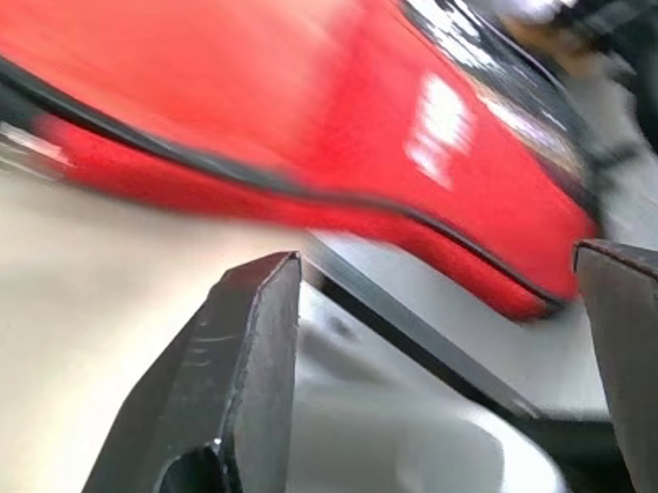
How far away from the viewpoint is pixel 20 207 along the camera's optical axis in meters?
0.14

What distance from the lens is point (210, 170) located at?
0.15 meters

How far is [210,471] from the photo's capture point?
0.211 feet

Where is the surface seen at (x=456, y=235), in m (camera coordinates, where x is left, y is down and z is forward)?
(-0.040, -0.004, 0.199)

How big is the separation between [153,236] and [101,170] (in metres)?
0.02

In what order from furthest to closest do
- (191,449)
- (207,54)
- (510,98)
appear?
(510,98) → (207,54) → (191,449)

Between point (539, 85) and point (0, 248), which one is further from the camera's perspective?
point (539, 85)

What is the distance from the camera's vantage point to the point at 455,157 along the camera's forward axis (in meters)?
0.21

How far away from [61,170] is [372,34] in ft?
0.36

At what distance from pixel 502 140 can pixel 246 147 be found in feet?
0.34

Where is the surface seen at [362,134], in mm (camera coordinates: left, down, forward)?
(-10, -33, 189)

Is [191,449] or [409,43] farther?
[409,43]

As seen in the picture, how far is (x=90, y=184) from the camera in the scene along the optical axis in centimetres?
14.6

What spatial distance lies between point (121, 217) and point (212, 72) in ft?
0.15

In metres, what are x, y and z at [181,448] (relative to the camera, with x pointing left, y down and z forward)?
(0.014, 0.019, 0.064)

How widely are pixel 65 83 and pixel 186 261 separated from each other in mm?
47

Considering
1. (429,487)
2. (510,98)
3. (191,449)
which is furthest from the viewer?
(510,98)

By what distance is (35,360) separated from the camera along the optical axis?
0.13 metres

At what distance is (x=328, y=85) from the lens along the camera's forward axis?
18.9cm

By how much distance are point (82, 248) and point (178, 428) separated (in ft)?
0.28

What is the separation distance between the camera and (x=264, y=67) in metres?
0.18

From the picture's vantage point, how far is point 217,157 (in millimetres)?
157

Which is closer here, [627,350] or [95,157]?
[627,350]
